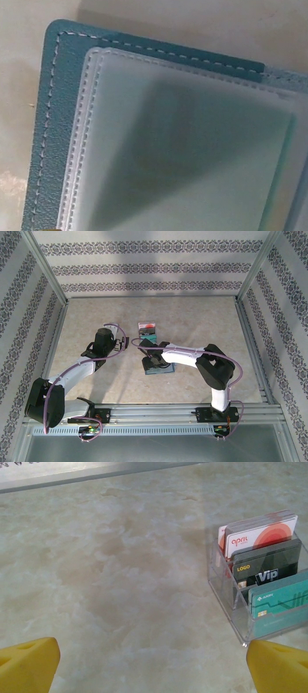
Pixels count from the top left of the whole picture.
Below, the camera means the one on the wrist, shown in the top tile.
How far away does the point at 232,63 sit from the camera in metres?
0.09

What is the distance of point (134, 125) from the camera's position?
9.2cm

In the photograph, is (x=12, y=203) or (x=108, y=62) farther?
(x=12, y=203)

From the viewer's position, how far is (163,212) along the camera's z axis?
0.10 m

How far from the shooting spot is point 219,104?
3.44 inches

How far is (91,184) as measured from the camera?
98 millimetres

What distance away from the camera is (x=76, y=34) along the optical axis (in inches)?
3.69

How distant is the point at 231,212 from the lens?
0.09m

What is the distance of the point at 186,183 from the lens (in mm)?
92

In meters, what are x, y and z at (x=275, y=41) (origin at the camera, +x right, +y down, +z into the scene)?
(0.033, -0.021, 0.092)

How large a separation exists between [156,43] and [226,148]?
0.109 ft

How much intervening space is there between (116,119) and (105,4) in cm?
3.2

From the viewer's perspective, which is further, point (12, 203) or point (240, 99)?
point (12, 203)

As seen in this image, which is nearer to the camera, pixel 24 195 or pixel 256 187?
pixel 256 187

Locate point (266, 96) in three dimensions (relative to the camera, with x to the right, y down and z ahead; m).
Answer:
(0.029, -0.005, 0.086)

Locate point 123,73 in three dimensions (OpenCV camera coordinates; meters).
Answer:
(-0.008, -0.011, 0.090)

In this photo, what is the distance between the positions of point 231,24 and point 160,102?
0.095ft

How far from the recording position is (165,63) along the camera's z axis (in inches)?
3.48

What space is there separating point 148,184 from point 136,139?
1.3cm

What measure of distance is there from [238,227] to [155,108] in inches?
1.57
